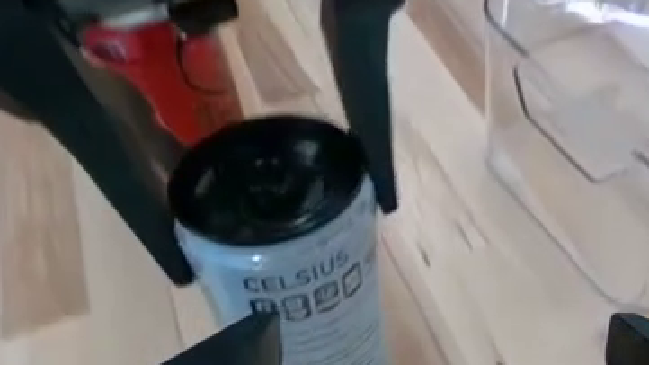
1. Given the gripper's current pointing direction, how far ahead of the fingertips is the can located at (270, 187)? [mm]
56 mm
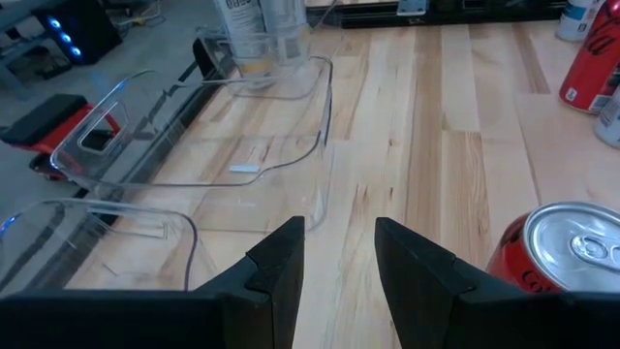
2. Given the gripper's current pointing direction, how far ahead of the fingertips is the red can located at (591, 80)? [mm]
257 mm
